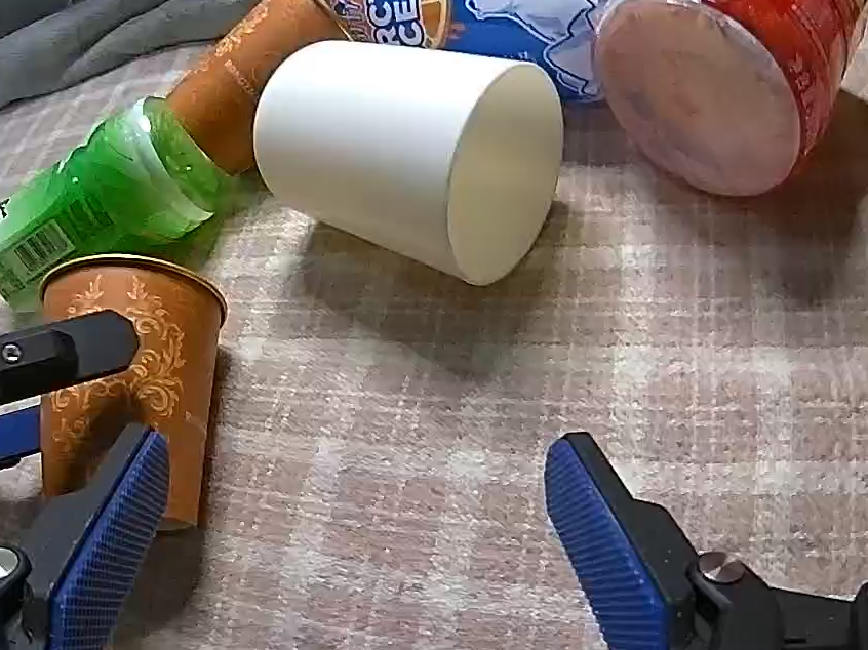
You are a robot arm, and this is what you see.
- Is the width of the white cup at [424, 152] above 0.03 m? Write 1 for yes and 0 for no.
- 1
- Which is closest to the camera between the white cup at [424, 152] and the orange paper cup at [212, 100]? Answer in a sentence.
- Pretty sure it's the white cup.
- What is the maximum extent of the white cup at [424, 152]? Answer in a sentence.
- I'd put the white cup at [424, 152] at 0.109 m.
